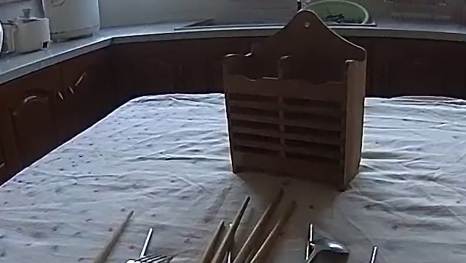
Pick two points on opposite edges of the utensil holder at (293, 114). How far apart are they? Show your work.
Real size ≈ 15.9 cm
Opposite edges: (223, 87), (365, 94)
Size in pixels = √((365 − 223)² + (94 − 87)²) = 142 px
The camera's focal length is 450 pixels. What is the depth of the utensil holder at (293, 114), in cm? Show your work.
Depth = focal length × real size / size in pixels = 450 × 15.9 / 142 = 50.4 cm
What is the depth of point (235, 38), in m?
1.657
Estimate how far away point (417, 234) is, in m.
0.395
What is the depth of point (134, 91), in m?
1.816
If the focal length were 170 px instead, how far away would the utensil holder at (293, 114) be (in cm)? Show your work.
Depth = focal length × real size / size in pixels = 170 × 15.9 / 142 = 19.0 cm
